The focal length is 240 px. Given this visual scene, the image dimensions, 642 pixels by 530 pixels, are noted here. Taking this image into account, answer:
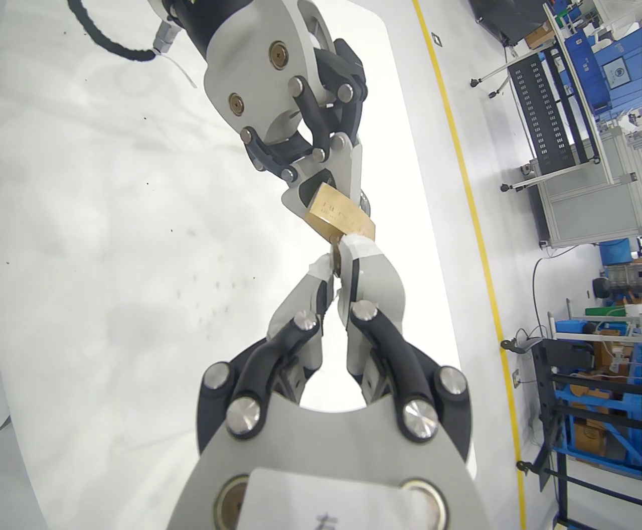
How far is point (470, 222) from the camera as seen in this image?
184.2cm

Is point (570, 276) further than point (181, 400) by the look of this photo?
Yes

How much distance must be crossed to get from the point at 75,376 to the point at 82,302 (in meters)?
0.07

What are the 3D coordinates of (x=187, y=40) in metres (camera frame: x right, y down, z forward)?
(-0.175, -0.272, 0.282)

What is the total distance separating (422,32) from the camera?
198.6cm

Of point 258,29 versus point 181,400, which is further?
point 181,400

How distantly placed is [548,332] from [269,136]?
3.34 meters

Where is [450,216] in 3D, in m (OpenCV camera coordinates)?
(0.919, -0.273, 1.720)

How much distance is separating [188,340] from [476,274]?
1997mm

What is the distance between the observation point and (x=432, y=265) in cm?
44.8

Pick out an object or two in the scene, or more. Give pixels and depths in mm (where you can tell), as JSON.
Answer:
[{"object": "rectangular brass padlock", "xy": [341, 215], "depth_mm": 137}, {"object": "grey perforated cabinet", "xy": [545, 120], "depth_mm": 1903}, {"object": "small brass key", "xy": [333, 249]}, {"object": "blue-framed rack", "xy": [582, 394]}]

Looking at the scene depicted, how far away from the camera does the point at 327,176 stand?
14.4 centimetres

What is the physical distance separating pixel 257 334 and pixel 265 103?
0.778 feet

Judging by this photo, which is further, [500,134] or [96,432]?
[500,134]

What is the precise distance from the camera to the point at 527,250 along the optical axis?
231.8cm

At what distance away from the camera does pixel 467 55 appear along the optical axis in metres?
2.40

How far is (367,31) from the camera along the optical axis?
0.45 meters

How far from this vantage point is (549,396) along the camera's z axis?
1.77 m
